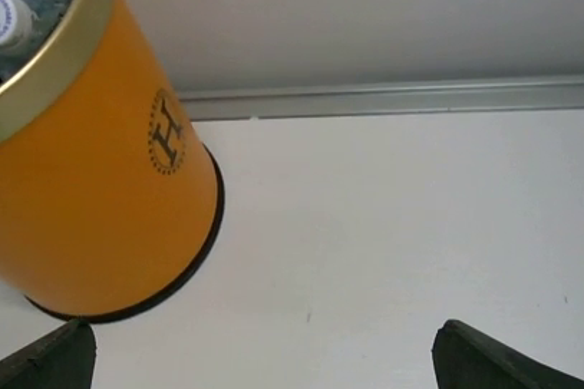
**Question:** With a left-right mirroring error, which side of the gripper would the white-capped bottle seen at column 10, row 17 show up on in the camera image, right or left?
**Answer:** right

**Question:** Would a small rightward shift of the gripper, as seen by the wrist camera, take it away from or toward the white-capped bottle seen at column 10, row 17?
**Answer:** away from

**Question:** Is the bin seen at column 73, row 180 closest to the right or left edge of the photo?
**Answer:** left

